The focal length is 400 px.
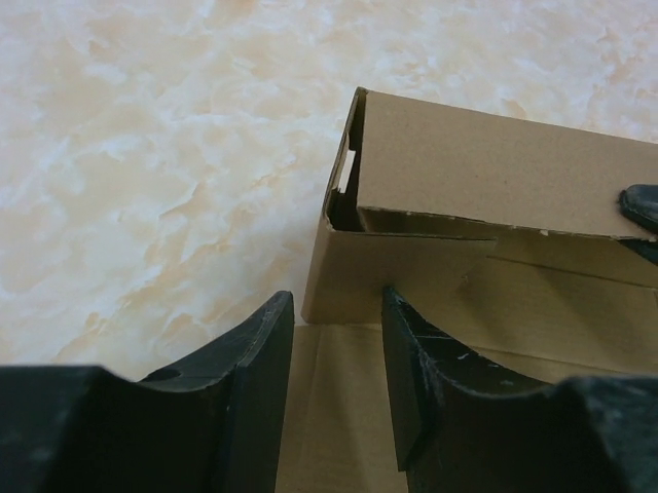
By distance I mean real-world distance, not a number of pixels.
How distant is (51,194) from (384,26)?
0.787 ft

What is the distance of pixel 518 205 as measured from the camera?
107mm

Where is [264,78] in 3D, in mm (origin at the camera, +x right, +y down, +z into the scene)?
(-43, -105, 250)

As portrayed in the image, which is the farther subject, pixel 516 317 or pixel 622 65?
pixel 622 65

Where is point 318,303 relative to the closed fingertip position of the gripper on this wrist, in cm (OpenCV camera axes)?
(-0.7, 0.3, 1.0)

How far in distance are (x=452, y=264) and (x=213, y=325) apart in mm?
107

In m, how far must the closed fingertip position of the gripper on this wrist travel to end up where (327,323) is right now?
0.04

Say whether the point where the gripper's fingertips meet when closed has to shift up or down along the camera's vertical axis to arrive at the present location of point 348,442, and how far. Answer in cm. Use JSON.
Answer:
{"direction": "down", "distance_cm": 6.0}

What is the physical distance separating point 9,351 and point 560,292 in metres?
0.25

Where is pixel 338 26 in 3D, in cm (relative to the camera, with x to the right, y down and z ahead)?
(0.3, -15.7, 28.3)

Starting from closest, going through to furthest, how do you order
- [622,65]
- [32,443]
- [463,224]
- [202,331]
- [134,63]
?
[32,443], [463,224], [202,331], [134,63], [622,65]

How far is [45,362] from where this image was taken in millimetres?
161

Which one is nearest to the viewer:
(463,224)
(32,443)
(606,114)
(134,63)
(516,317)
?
(32,443)

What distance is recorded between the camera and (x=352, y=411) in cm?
16.8

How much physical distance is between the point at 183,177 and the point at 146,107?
0.06m

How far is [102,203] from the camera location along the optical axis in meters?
0.20

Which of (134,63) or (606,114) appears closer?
(134,63)

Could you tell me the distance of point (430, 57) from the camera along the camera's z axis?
0.28 metres

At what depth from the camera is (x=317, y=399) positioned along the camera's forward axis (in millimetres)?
168

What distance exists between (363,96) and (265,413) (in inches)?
3.82

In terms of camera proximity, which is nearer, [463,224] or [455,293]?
[463,224]

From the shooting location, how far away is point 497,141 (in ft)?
0.40

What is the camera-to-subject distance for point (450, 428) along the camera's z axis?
0.06 m

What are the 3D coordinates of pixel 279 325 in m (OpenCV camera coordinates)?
(-0.015, 0.021, 0.110)

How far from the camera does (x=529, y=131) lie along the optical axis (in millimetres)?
125

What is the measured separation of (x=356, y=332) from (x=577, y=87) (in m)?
0.25

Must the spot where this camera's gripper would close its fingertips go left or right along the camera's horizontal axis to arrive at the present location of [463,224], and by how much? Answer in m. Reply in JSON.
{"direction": "right", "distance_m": 0.036}
